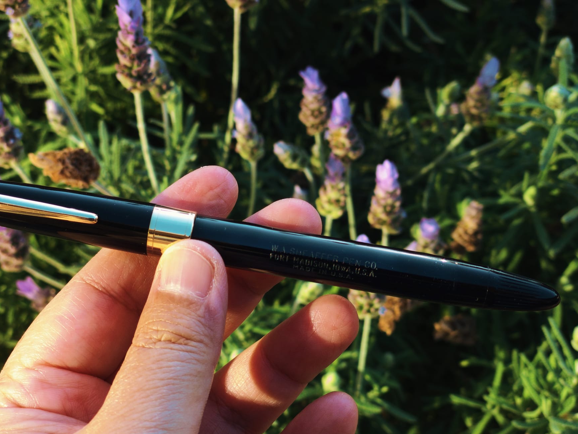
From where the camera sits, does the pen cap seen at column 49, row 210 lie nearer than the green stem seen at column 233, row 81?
Yep.

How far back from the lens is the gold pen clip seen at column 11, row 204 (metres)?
0.151 metres.

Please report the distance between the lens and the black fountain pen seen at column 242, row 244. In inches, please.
6.0 inches.

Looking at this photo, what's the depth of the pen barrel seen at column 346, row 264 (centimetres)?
15.1 centimetres.

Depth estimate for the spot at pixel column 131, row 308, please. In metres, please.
0.183 metres.

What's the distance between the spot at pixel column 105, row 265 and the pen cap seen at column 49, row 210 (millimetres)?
33 millimetres.

